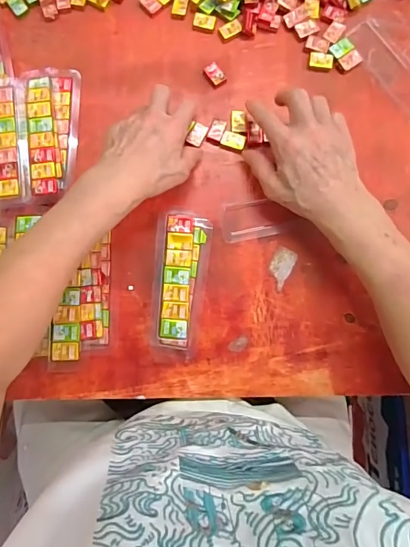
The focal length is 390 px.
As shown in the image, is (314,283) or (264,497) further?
(314,283)

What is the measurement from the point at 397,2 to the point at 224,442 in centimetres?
50.5

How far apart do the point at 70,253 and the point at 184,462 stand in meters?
0.17

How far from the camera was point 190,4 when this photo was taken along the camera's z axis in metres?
0.42

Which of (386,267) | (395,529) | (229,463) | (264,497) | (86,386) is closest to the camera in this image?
(395,529)

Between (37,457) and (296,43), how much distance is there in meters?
0.60

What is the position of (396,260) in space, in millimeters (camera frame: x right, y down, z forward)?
(161, -14, 357)

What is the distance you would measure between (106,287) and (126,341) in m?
0.06

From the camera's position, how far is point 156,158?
1.132 feet

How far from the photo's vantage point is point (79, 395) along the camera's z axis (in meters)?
0.41

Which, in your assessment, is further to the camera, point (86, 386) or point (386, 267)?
point (86, 386)

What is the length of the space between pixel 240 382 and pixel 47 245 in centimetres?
24.0

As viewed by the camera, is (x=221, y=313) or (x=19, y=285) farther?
(x=221, y=313)

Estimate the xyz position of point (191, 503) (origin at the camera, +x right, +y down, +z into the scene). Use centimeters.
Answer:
(-1.0, 13.9, 26.6)

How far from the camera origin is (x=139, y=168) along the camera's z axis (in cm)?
33.4

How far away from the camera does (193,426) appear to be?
0.38 m

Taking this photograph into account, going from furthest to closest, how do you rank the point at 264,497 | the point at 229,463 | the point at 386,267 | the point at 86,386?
1. the point at 86,386
2. the point at 386,267
3. the point at 229,463
4. the point at 264,497

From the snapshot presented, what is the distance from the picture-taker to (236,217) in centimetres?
42.8

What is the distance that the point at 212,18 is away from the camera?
1.399 feet

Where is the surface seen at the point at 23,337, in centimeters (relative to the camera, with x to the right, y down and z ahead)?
(-13.6, 4.7, 29.2)

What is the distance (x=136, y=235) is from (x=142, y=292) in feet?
0.20

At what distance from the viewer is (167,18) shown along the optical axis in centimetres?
42.9

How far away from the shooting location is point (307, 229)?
1.430 ft
